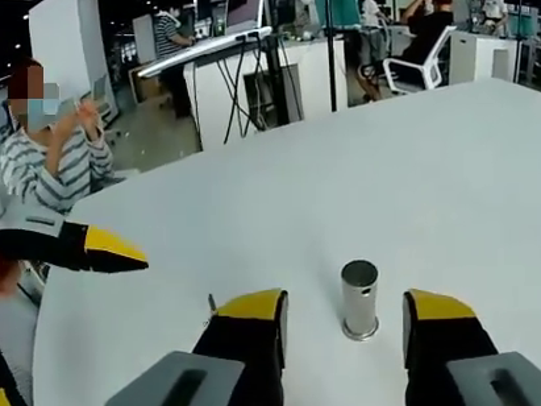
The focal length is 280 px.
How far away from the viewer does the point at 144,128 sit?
339.8 centimetres

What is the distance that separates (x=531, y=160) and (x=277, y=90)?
2.053 ft

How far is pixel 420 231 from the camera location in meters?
0.23

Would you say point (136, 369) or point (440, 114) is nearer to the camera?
point (136, 369)

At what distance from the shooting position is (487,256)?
183 millimetres

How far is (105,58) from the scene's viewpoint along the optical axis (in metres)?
3.47

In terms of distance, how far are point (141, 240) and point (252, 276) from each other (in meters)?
0.15

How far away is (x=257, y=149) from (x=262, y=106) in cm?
202.8

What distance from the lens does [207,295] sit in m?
0.23

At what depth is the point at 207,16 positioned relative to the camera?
12.520 ft

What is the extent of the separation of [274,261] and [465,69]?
3.25 meters

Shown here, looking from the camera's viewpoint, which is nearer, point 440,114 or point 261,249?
point 261,249

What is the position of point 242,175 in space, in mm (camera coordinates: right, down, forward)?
(-38, -36, 376)

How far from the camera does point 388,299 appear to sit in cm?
18.6

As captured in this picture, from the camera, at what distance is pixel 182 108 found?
339.8 centimetres

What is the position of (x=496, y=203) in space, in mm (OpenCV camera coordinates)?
(239, 8, 226)

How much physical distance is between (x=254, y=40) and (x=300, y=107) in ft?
5.08

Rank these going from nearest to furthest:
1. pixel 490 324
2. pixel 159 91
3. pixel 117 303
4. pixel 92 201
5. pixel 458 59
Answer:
pixel 490 324 → pixel 117 303 → pixel 92 201 → pixel 458 59 → pixel 159 91

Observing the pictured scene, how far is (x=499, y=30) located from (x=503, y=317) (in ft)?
14.38

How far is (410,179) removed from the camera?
296mm

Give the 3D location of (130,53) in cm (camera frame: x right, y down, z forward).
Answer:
(-253.9, -237.3, 382.8)

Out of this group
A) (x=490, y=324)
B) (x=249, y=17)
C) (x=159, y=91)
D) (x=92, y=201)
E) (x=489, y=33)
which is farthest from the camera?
(x=159, y=91)

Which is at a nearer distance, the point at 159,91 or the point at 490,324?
the point at 490,324
